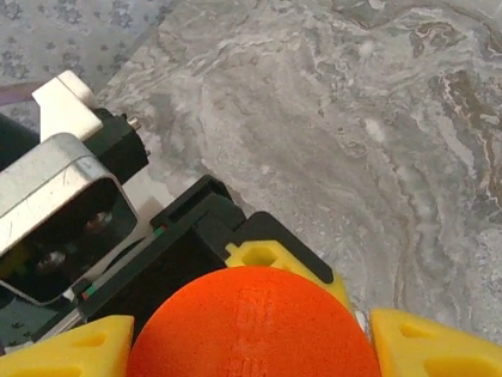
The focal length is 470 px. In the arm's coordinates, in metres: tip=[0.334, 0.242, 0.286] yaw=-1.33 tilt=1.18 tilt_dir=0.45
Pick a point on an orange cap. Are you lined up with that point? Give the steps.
Orange cap: at (250, 357)
Where the gripper would land if lowered straight down: (248, 336)
Error right in the picture ≈ 0.004 m
Error up in the picture ≈ -0.007 m
Picture right, in the arm's axes = (cos(yaw), sin(yaw)) = (cos(-1.33), sin(-1.33)) = (0.238, -0.971)
Picture up, in the arm's axes = (-sin(yaw), cos(yaw)) = (0.971, 0.238)
Move = error right × picture right + error up × picture up = 0.004 × (0.238, -0.971) + (-0.007) × (0.971, 0.238) = (-0.006, -0.006) m
New position = tip + move = (0.334, 0.242) + (-0.006, -0.006) = (0.328, 0.236) m
Distance to move = √((-0.006)² + (-0.006)²) = 0.008 m
Lined up (within 0.02 m)? 0.008 < 0.02, so yes
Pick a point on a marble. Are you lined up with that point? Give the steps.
Marble: at (412, 99)
Where the gripper would land if lowered straight down: (248, 336)
Error right in the picture ≈ 0.050 m
Error up in the picture ≈ 0.288 m
Picture right, in the arm's axes = (cos(yaw), sin(yaw)) = (cos(-1.33), sin(-1.33)) = (0.238, -0.971)
Picture up, in the arm's axes = (-sin(yaw), cos(yaw)) = (0.971, 0.238)
Move = error right × picture right + error up × picture up = 0.050 × (0.238, -0.971) + 0.288 × (0.971, 0.238) = (0.292, 0.020) m
New position = tip + move = (0.334, 0.242) + (0.292, 0.020) = (0.626, 0.262) m
Distance to move = √(0.292² + 0.020²) = 0.293 m
Lined up (within 0.02 m)? 0.293 ≥ 0.02, so no
